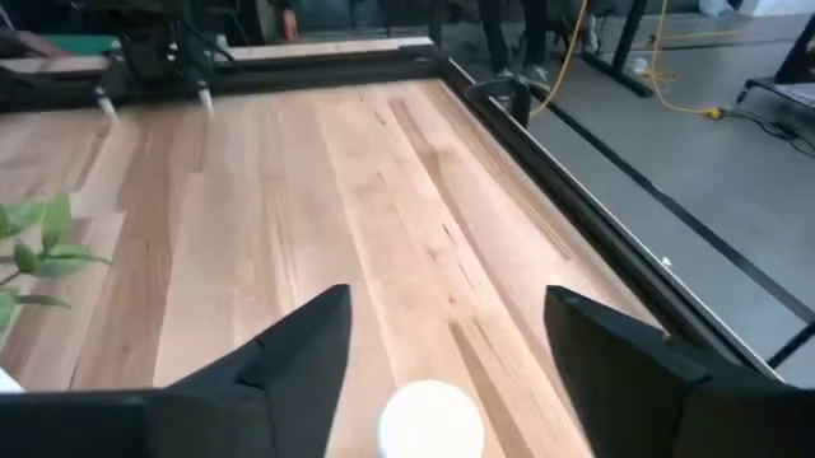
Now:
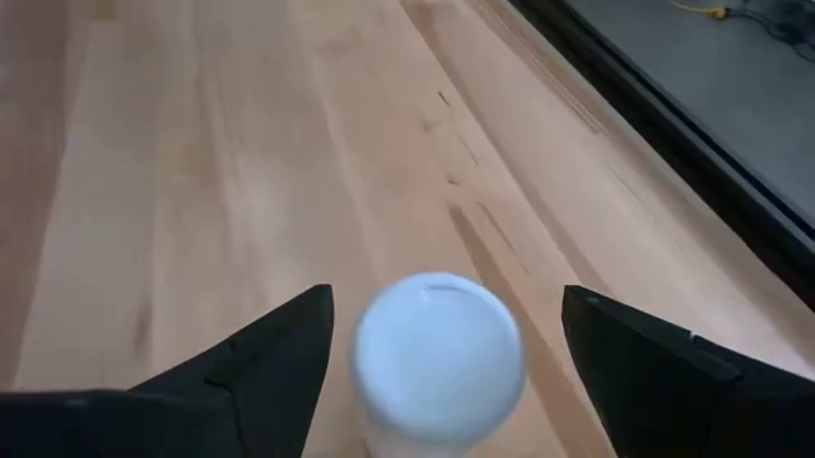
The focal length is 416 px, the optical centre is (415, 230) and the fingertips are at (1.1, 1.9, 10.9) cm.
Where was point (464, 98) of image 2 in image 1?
[462, 230]
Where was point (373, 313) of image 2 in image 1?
[389, 405]
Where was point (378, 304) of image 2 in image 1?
[393, 398]
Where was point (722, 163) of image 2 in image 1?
[666, 289]
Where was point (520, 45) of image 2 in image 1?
[508, 183]
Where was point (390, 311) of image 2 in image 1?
[400, 402]
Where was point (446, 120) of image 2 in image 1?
[448, 249]
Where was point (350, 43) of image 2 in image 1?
[376, 185]
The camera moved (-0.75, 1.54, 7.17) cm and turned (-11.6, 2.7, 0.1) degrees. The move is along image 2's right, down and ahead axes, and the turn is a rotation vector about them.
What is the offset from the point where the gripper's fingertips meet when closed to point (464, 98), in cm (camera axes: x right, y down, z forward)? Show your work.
In image 1: (462, 230)
Lens distortion: small
With the camera's turn undone = (462, 230) rotated by (11.6, -2.7, -0.1) degrees = (443, 145)
Disparity in y = 145 - 98 = 47 px
Pixels from centre = 145 - 230 = -85 px
Depth = (focal length × move down - pixels from centre × move ahead) / disparity = (416 × 1.54 - (-85) × 7.17) / 47 = (640.64 - (-609.45)) / 47 = 1250.09 / 47 = 26.6 cm
Right of the camera = (x - centre x) × depth / focal length = (464 - 415) × 26.6 / 416 = 3.1 cm
Down from the camera = (y - centre y) × depth / focal length = (98 - 230) × 26.6 / 416 = -8.4 cm
From the fingertips = (right, down, depth) - fingertips = (3.1, -8.4, 26.6) - (1.1, 1.9, 10.9) = (2.0, -10.3, 15.7) cm
Is that point where the fingertips would close? no
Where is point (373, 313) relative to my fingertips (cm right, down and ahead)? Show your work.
In image 1: (389, 405)
Lens distortion: small
With the camera's turn undone = (389, 405) rotated by (11.6, -2.7, -0.1) degrees = (372, 313)
Disparity in x = 372 - 373 = -1 px, too small to triangulate
Depth ≈ 9.1 cm
Right of the camera = (x - centre x) × depth / focal length = (373 - 415) × 9.1 / 416 = -0.9 cm
Down from the camera = (y - centre y) × depth / focal length = (313 - 230) × 9.1 / 416 = 1.8 cm
From the fingertips = (right, down, depth) - fingertips = (-0.9, 1.8, 9.1) - (1.1, 1.9, 10.9) = (-2.0, -0.1, -1.8) cm
Is that point where the fingertips would close? yes
